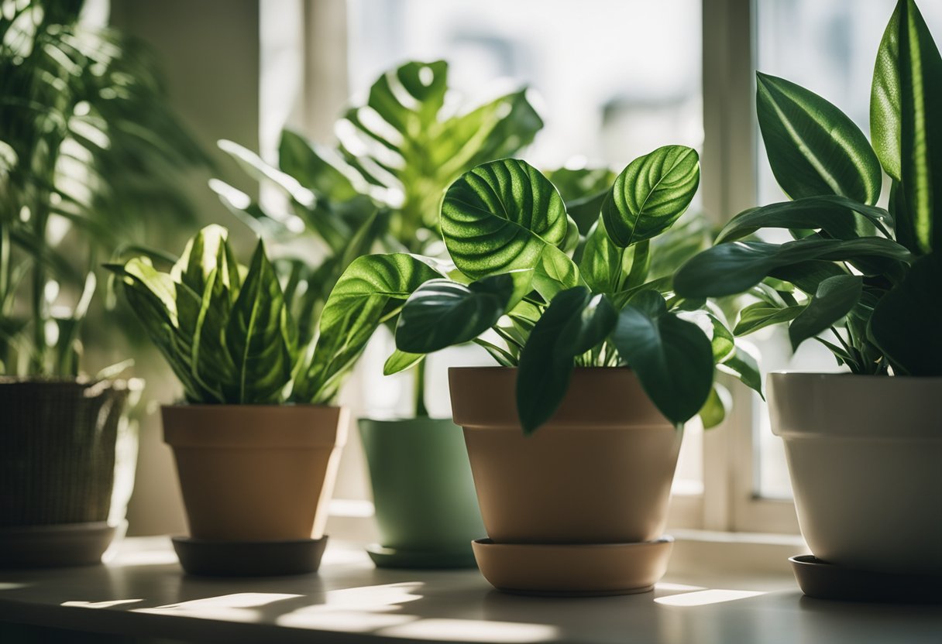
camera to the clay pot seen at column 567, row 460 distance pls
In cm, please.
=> approx. 109.4 cm
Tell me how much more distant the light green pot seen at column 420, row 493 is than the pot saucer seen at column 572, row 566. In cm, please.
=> approx. 23.1 cm
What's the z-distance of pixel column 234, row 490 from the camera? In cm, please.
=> approx. 125.4 cm
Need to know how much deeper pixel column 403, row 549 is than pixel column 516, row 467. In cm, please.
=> approx. 22.5 cm
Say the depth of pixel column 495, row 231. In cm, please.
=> approx. 109.0 cm
